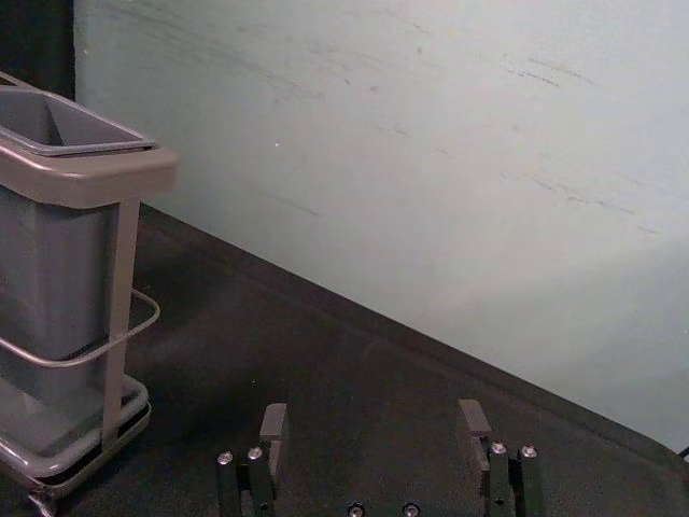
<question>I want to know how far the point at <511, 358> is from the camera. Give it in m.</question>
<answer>It's 0.776 m away.</answer>
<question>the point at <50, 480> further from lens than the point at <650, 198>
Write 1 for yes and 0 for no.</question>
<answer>0</answer>
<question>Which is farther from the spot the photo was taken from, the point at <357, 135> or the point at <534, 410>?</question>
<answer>The point at <357, 135>, it's more distant.</answer>
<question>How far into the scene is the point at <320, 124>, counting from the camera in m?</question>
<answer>Close to 0.707 m.</answer>
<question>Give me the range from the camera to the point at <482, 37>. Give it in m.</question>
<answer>It's 0.591 m away.</answer>
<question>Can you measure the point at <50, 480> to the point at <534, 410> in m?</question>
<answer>Somewhere around 0.368 m.</answer>
